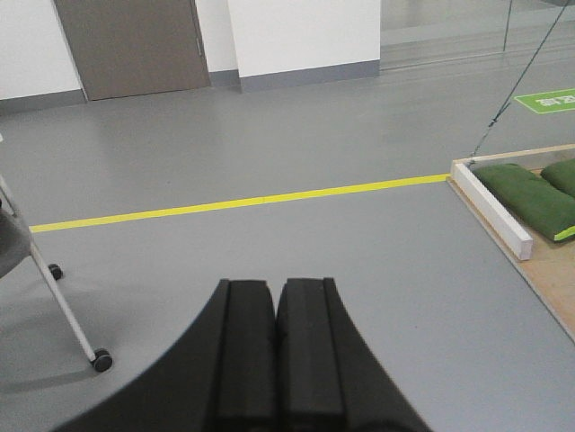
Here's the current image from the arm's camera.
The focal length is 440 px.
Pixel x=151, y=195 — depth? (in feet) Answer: 6.6 ft
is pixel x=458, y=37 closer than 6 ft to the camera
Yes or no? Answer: no
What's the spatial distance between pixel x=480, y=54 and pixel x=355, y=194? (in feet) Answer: 6.5 ft
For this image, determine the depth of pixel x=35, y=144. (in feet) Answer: 8.9 ft
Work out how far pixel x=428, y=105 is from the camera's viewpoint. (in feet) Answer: 8.2 ft
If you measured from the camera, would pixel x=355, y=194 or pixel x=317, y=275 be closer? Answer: pixel x=317, y=275
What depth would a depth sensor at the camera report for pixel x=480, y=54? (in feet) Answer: 10.3 ft
